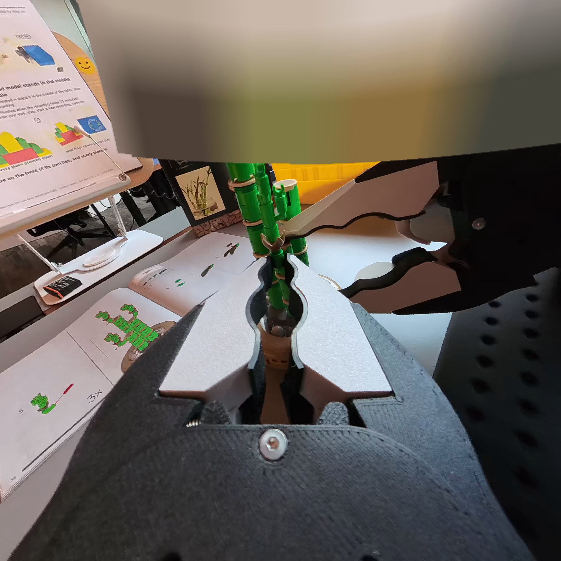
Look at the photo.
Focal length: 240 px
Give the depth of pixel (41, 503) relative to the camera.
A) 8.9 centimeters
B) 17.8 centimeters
B) 17.8 centimeters
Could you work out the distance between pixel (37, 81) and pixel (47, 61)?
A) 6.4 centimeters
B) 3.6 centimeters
B) 3.6 centimeters
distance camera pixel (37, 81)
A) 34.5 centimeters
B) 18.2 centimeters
A) 34.5 centimeters
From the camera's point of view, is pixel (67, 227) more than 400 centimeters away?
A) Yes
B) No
B) No
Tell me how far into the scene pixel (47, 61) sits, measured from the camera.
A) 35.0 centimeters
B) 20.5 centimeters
A) 35.0 centimeters
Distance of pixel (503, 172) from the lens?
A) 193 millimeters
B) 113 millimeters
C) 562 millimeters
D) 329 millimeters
B) 113 millimeters
